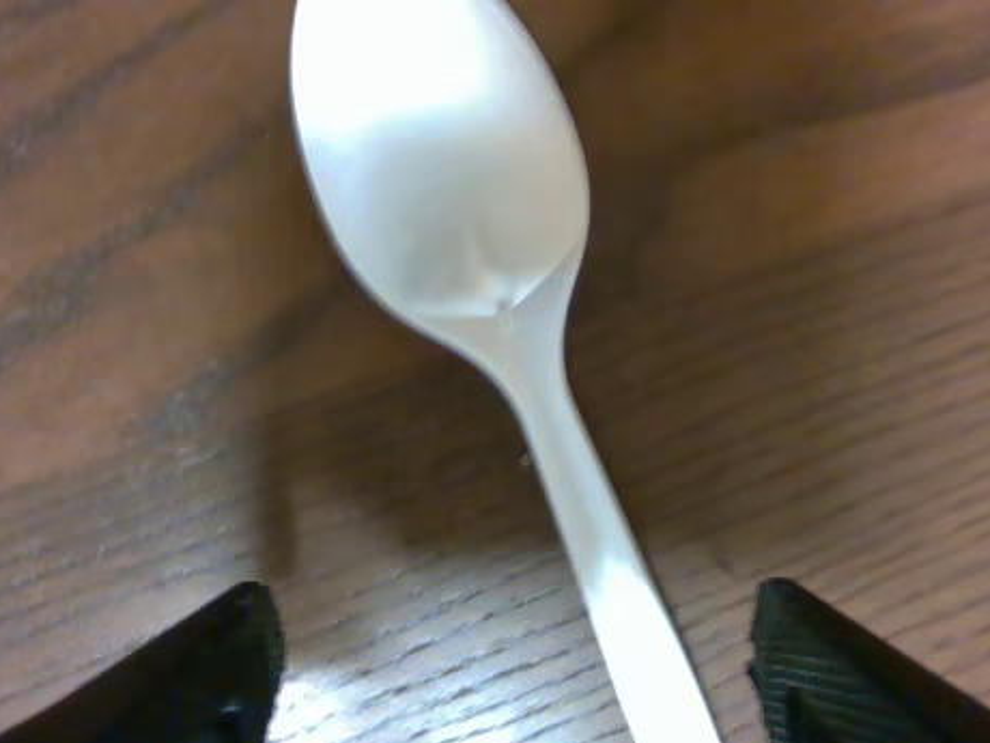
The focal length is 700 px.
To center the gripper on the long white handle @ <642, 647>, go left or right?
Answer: right
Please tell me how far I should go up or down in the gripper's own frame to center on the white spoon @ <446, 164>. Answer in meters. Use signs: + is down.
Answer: -0.058
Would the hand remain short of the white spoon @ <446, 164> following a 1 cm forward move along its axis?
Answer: Yes.
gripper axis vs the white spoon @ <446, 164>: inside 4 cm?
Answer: No.
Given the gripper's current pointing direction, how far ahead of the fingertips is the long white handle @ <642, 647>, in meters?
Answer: 0.011
